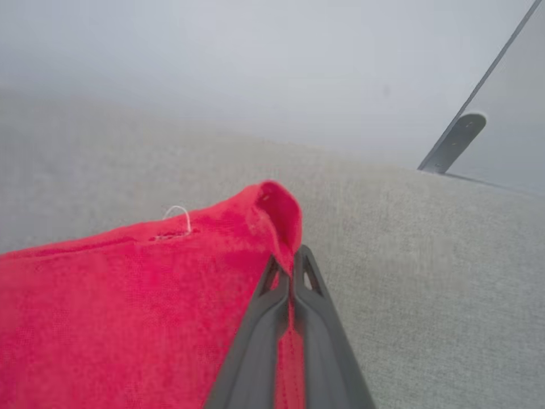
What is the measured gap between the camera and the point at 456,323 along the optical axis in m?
0.195

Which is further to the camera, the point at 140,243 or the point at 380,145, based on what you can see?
the point at 380,145

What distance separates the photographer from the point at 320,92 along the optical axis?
15.12 inches

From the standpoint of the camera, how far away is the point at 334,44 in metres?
0.324

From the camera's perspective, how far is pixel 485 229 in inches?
9.18

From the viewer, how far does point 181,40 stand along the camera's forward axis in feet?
1.187

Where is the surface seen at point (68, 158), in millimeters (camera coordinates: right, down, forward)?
(-193, -44, 268)

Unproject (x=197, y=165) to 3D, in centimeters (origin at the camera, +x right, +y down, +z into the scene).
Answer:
(-6.9, -3.6, 26.4)

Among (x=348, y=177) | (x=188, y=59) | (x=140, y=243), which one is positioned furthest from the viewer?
(x=188, y=59)

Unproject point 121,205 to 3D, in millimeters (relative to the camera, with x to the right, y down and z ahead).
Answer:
(-128, 1, 242)

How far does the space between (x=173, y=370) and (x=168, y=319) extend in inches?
1.17

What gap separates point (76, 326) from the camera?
7.07 inches

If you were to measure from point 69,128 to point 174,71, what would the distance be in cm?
17.7

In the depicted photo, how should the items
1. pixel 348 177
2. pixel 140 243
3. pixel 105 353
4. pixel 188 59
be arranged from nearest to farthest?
1. pixel 105 353
2. pixel 140 243
3. pixel 348 177
4. pixel 188 59

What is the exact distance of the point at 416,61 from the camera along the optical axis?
317 mm

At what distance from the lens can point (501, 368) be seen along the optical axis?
0.181 meters

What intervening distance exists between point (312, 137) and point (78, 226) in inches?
13.53

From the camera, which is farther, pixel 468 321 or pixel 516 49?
pixel 516 49

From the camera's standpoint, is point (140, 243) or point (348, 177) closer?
point (140, 243)

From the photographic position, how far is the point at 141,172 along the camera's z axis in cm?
26.0

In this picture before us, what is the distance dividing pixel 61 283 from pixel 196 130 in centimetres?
17.2

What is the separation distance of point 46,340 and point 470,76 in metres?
0.471

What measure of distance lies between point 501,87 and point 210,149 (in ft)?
1.245
